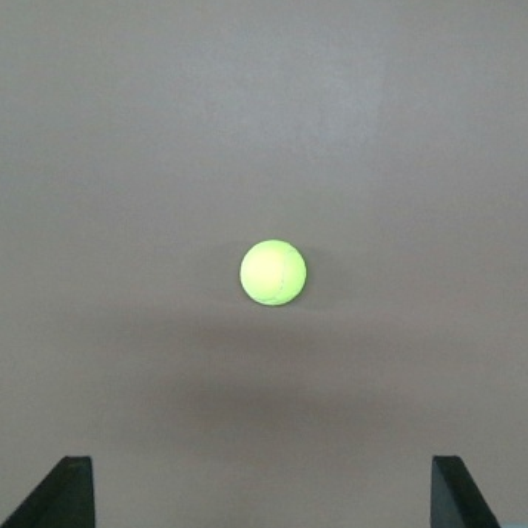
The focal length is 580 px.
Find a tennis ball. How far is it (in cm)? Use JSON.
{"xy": [274, 265], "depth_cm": 56.2}
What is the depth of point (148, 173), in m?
0.61
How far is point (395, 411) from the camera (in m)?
0.63
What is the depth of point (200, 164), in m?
0.61
